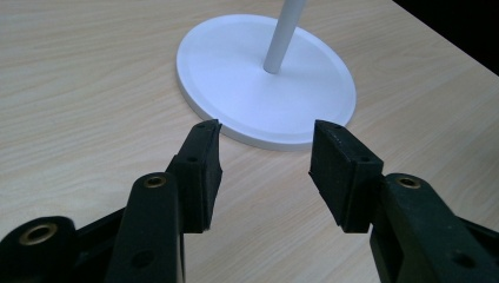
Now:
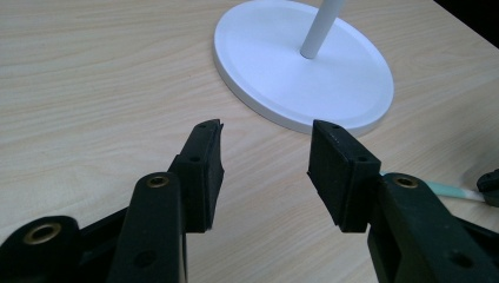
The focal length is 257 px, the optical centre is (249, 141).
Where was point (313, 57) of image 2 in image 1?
[276, 71]
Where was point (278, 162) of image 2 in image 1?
[243, 181]
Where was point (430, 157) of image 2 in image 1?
[392, 161]
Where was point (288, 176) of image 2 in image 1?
[254, 194]
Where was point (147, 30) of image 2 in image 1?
[108, 56]
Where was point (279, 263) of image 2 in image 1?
out of view
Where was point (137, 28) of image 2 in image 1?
[97, 55]
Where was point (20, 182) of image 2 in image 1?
out of view
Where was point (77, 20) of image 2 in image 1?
[34, 51]
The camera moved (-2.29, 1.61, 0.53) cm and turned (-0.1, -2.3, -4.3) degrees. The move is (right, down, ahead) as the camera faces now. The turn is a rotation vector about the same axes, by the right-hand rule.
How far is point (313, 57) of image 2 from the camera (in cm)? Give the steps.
Same point in image 1: (276, 71)
Lens distortion: small
Without the rotation = (276, 71) rotated by (0.1, 2.3, 4.3) degrees = (292, 73)
Disparity in x = 292 − 313 = -21 px
Pixels from centre = 292 − 249 = 43 px
Depth = (focal length × move right − pixels from centre × move ahead) / disparity = (257 × (-2.29) − 43 × 0.53) / (-21) = (-588.53 − 22.79) / (-21) = -611.32 / (-21) = 29.1 cm
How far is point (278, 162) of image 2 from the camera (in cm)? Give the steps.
Same point in image 1: (243, 181)
Lens distortion: small
Without the rotation = (243, 181) rotated by (0.1, 2.3, 4.3) degrees = (250, 180)
Disparity in x = 250 − 278 = -28 px
Pixels from centre = 250 − 249 = 1 px
Depth = (focal length × move right − pixels from centre × move ahead) / disparity = (257 × (-2.29) − 1 × 0.53) / (-28) = (-588.53 − 0.53) / (-28) = -589.06 / (-28) = 21.0 cm
